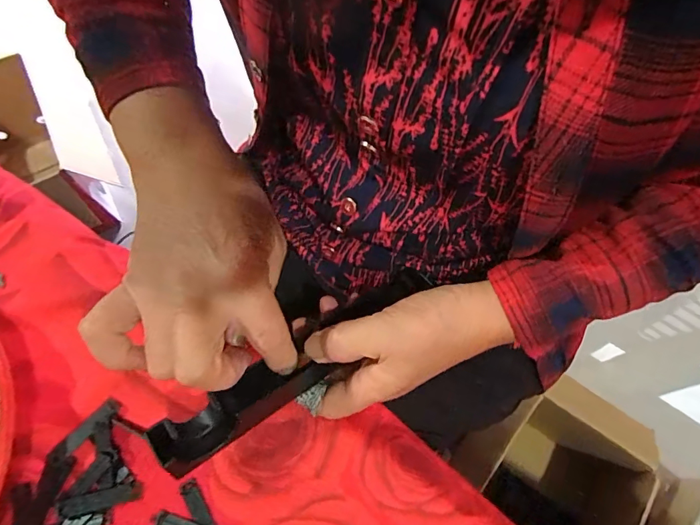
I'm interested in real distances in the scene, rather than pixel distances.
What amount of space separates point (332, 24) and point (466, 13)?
68mm

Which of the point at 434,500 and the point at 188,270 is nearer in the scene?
the point at 188,270

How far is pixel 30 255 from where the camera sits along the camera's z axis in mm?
374

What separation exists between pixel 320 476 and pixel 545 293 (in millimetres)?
182

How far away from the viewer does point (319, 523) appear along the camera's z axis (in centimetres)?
26.8

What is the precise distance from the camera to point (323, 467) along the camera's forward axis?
0.283 meters

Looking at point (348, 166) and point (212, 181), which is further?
point (348, 166)

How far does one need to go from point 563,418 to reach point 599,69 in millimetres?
763

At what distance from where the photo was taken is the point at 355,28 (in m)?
0.200

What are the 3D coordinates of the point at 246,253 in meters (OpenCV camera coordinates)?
(-0.051, -0.004, 0.228)

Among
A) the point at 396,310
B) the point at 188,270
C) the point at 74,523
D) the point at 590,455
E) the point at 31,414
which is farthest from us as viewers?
the point at 590,455

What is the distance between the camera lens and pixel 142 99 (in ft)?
0.844

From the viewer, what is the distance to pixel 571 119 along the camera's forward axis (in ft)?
0.501

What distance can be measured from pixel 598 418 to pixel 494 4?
2.162 feet

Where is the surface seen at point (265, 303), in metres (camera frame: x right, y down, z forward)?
(-0.043, 0.021, 0.235)

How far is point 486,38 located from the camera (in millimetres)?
161

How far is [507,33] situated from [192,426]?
0.256 m

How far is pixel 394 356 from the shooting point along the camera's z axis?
250 mm

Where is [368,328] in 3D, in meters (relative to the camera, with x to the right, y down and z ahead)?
(0.012, 0.039, 0.254)

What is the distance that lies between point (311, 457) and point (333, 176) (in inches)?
7.34

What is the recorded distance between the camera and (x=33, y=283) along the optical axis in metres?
0.362

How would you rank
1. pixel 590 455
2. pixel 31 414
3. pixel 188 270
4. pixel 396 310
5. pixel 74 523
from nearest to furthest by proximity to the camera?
pixel 188 270
pixel 396 310
pixel 74 523
pixel 31 414
pixel 590 455

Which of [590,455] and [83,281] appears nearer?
[83,281]
